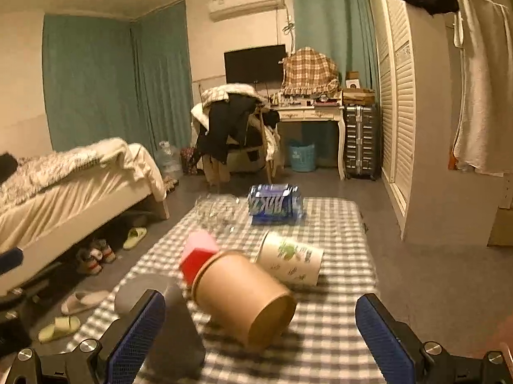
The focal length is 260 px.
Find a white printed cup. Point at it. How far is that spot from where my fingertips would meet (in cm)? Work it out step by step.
Where the fingertips would meet: pixel (264, 292), depth ≈ 12.9 cm
White printed cup: pixel (290, 257), depth ≈ 31.5 cm
Forward = object depth - fingertip depth = 31.5 - 12.9 = 18.6 cm
Right of the fingertips ≈ 3.4 cm
Down from the fingertips ≈ 0.6 cm
Distance = sqrt(forward^2 + right^2 + down^2) = sqrt(18.6^2 + 3.4^2 + 0.6^2) = 18.9 cm
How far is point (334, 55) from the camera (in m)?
2.168
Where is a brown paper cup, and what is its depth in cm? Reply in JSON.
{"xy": [246, 302], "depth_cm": 23.0}
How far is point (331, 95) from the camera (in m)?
2.224
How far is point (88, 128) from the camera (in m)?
2.415
